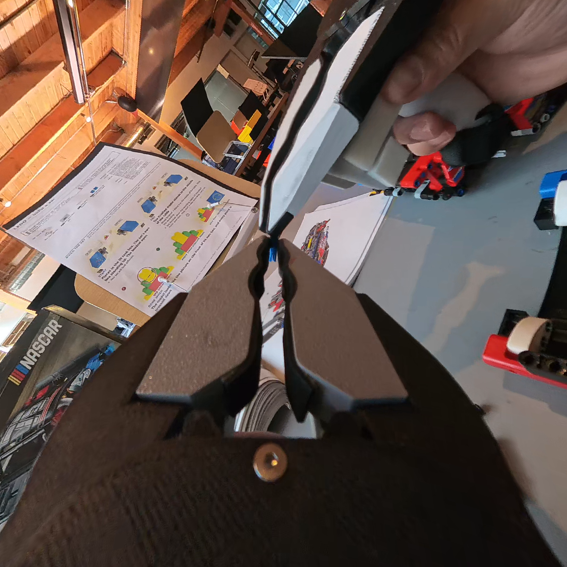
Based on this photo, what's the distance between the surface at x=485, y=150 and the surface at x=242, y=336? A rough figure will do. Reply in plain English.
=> 8 in or so.
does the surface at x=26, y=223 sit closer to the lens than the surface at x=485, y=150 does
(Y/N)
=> N
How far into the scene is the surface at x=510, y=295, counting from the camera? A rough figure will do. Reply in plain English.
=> The camera is 7 in from the surface at x=510, y=295.
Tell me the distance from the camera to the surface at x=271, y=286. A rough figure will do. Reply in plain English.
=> I'd estimate 17 in.
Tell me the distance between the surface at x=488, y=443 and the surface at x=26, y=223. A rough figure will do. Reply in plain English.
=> It's about 30 in.
